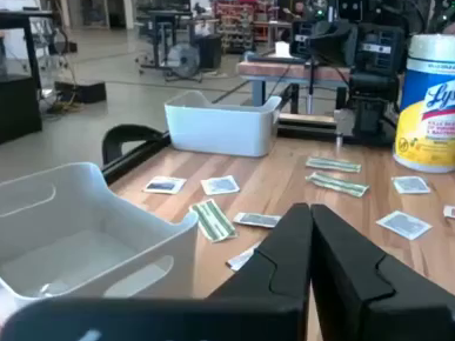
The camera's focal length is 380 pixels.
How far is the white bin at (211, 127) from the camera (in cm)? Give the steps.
True span ≈ 19.0 cm
Edges: (167, 119), (275, 127)
Apparent span = √((275 - 167)² + (127 - 119)²) = 108 px
Depth = focal length × true span / apparent span = 380 × 19.0 / 108 = 66.9 cm
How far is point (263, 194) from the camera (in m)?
0.53
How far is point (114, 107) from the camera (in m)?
3.98
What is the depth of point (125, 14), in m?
4.89
